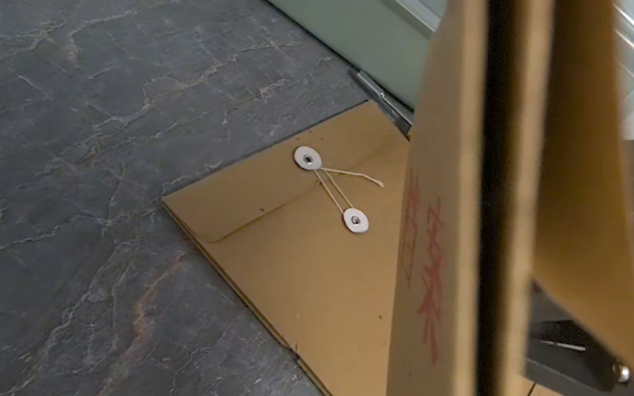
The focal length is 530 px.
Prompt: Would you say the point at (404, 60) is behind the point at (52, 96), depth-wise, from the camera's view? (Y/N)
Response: Y

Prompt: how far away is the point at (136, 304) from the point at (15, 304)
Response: about 5.8 cm

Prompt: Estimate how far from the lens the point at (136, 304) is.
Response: about 37.3 cm

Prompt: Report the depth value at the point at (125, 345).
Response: about 35.9 cm

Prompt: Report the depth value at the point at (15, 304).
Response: about 35.1 cm

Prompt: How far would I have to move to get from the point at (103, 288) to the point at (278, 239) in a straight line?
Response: about 11.6 cm

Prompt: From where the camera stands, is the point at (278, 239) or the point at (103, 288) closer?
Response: the point at (103, 288)

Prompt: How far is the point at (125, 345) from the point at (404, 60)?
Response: about 33.6 cm

